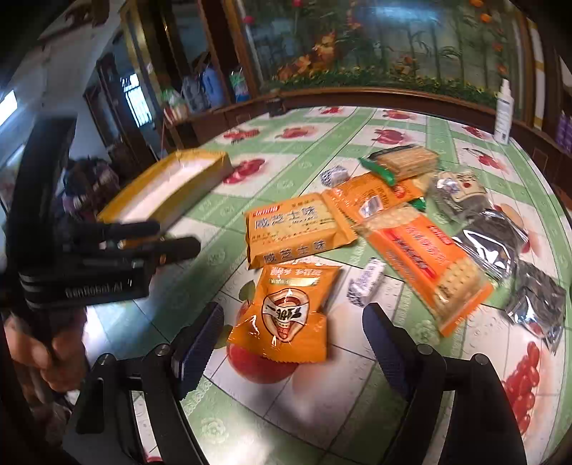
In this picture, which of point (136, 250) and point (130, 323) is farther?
point (130, 323)

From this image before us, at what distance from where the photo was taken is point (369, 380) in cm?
11.5

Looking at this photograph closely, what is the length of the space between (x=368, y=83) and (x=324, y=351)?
1.374 m

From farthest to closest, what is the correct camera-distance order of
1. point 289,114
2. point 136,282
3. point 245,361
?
point 289,114 → point 245,361 → point 136,282

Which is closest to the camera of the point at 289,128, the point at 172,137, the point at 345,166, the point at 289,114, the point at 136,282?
the point at 136,282

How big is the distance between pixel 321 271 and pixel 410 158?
0.539 ft

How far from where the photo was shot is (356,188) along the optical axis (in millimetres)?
219

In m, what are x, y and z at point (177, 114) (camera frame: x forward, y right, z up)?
(1.570, -1.056, 1.226)

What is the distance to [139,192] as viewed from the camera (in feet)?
1.220

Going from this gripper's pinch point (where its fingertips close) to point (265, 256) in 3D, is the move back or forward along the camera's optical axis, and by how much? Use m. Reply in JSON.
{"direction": "forward", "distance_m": 0.059}

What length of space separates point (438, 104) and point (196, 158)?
1195mm

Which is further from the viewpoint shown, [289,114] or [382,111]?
[289,114]

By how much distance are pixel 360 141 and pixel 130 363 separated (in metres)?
0.424

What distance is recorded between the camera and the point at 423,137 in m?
0.343

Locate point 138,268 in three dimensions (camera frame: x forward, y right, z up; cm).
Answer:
(9.2, -7.8, -1.1)

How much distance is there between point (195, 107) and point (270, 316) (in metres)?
1.917

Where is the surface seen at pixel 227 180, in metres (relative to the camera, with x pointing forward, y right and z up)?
(0.341, -0.106, 0.108)

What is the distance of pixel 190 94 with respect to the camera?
51.94 inches

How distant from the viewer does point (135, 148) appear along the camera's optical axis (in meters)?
2.772

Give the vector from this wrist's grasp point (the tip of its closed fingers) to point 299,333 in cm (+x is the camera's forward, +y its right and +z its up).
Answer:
(0.4, 0.4, -1.9)

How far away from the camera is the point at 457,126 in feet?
1.234

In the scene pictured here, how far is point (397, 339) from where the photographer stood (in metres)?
0.077

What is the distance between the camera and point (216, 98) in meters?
1.386

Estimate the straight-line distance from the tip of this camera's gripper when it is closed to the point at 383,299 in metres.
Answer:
0.072

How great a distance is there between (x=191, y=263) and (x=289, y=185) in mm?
159

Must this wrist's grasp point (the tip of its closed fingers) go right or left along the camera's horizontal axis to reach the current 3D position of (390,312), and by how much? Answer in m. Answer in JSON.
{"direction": "right", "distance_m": 0.071}

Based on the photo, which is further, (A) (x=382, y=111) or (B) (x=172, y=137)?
(B) (x=172, y=137)
